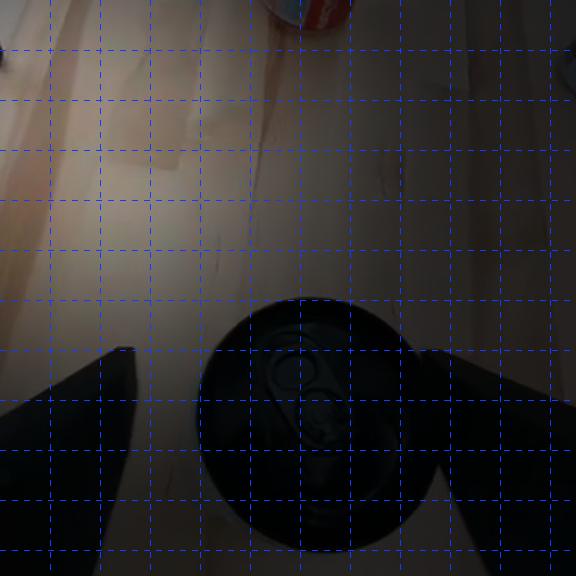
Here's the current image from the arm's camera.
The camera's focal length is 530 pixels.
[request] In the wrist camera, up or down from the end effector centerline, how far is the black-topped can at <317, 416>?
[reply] Shift 1.2 cm down to line up.
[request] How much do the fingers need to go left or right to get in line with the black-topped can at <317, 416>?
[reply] It's 0.7 cm to the right.
